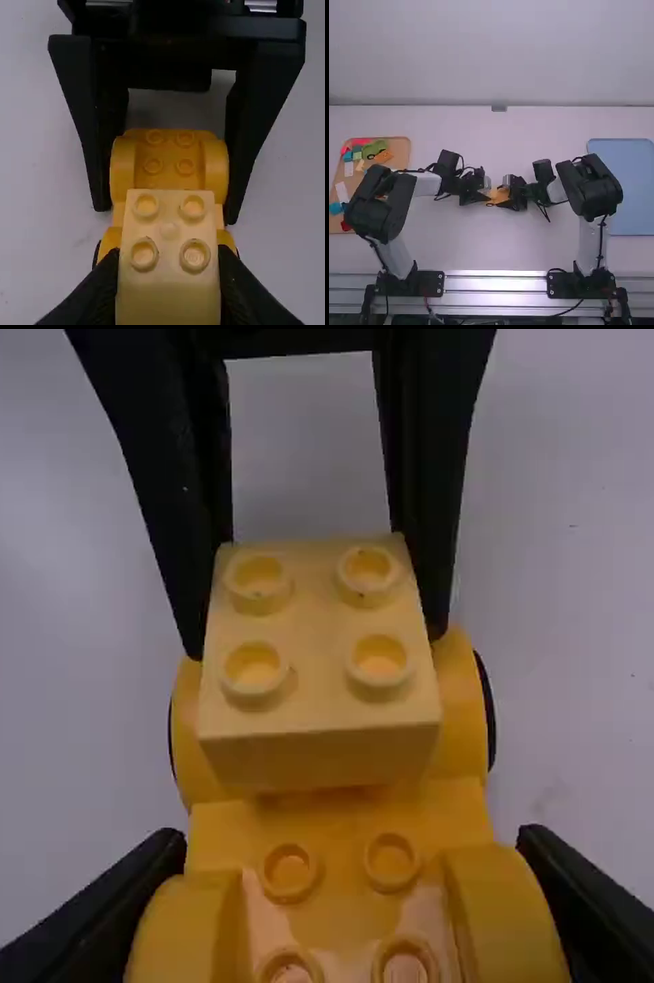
I can touch the orange-yellow wheeled plastic chassis at column 341, row 812 with my fingertips by moving 0 cm to the left, 1 cm up and 0 cm forward.
